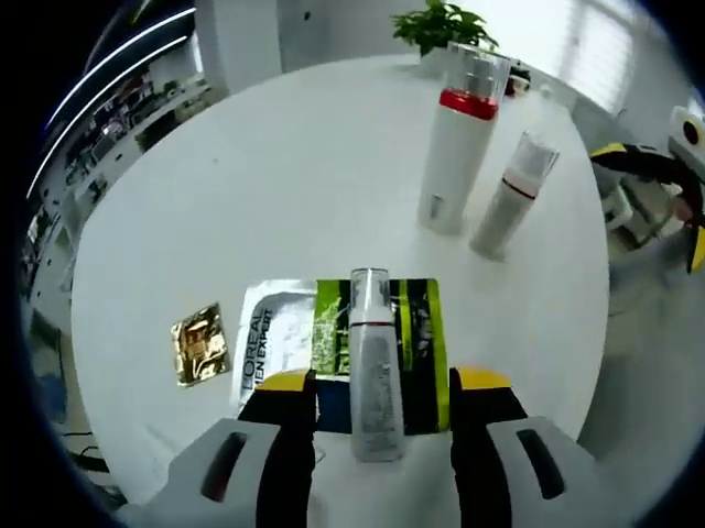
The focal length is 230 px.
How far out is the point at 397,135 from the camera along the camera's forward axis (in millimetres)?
317

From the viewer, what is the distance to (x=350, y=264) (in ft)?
0.646

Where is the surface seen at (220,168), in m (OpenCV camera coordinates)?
(-0.244, -0.163, 0.284)

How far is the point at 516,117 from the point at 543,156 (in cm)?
56.8

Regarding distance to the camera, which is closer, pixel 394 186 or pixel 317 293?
pixel 317 293

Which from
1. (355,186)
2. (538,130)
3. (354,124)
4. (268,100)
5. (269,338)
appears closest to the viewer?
(269,338)

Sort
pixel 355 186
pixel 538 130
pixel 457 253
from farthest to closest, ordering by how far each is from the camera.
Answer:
pixel 538 130
pixel 355 186
pixel 457 253

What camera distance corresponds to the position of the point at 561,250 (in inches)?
8.38

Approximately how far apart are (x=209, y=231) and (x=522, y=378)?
1.128ft

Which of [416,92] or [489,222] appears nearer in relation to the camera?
[489,222]

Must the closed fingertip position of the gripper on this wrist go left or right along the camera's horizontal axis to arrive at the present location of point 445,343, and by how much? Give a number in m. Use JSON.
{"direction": "right", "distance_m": 0.055}

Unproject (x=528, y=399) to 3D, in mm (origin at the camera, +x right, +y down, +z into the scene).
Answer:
(123, 103, 136)

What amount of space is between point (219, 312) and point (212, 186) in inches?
8.23

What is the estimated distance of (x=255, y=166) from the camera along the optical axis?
0.278m

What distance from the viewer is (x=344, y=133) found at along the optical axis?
12.58 inches

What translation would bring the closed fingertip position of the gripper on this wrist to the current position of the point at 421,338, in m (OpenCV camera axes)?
(0.036, -0.002, 0.039)

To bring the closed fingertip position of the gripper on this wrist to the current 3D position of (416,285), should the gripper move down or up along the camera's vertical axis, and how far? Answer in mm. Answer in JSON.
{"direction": "up", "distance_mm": 39}

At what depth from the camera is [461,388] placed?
0.082 metres

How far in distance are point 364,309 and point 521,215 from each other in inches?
5.27

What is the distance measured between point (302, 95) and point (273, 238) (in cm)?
50.1

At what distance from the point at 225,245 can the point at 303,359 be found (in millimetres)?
148

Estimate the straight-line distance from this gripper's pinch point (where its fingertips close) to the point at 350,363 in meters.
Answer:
0.012

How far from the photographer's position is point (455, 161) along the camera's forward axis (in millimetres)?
144

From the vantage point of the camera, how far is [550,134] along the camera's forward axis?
1.395ft

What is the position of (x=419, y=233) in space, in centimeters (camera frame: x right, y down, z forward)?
(4.2, -3.6, 21.6)

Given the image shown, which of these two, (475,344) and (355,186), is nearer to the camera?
(475,344)

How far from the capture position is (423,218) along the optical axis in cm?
21.0
